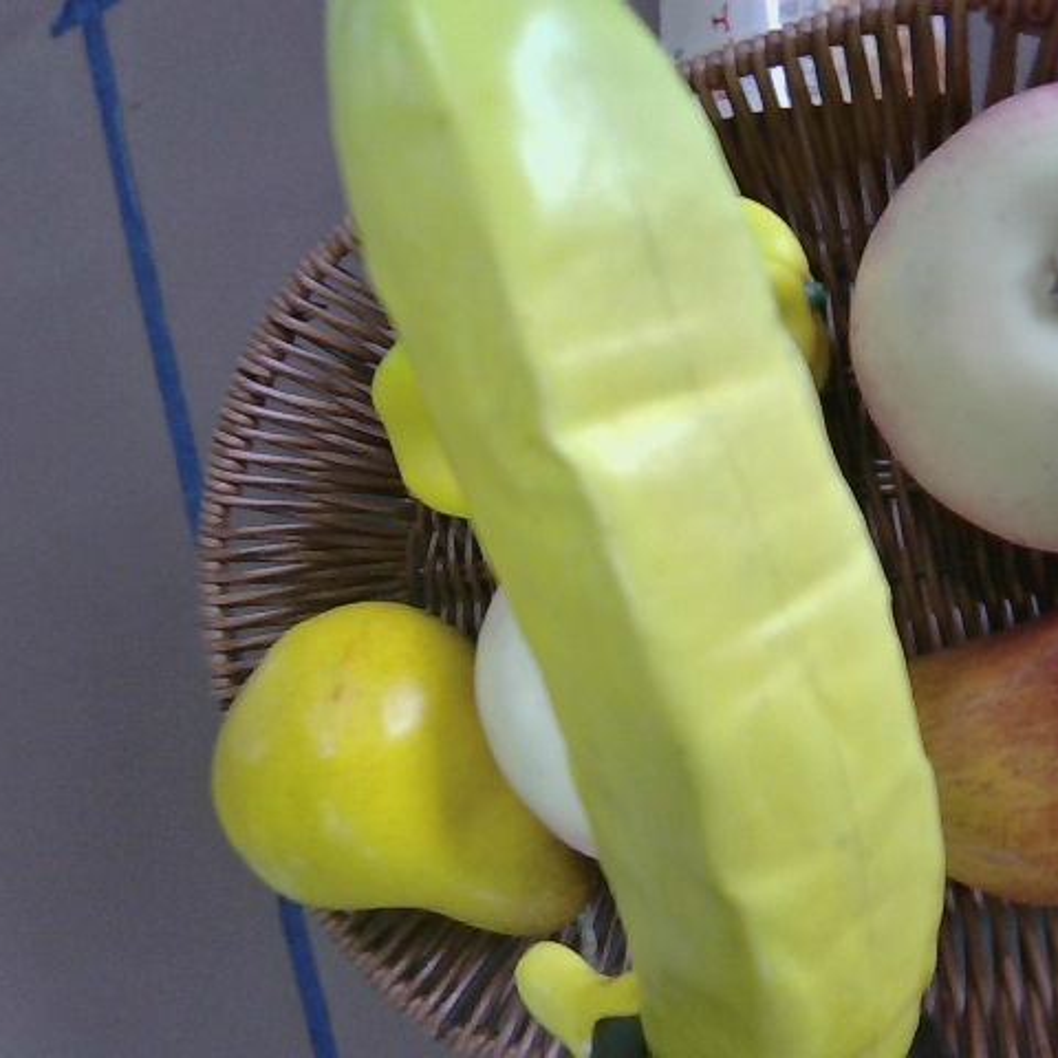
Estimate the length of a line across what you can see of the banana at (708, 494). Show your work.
Real span ≈ 3.5 cm
Opposite edges: (498, 571), (830, 451)
Span in the image = √((830 − 498)² + (571 − 451)²) = 353 px
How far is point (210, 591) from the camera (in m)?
0.28
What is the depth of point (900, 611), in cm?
24.3
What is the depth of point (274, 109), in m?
0.31
